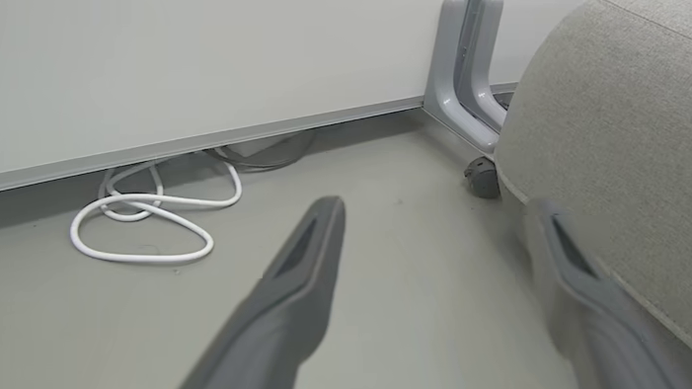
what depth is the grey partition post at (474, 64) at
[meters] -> About 0.736 meters.
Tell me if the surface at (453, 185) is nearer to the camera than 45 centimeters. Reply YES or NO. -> NO
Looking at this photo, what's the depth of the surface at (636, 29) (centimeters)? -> I'd estimate 36.1 centimeters.
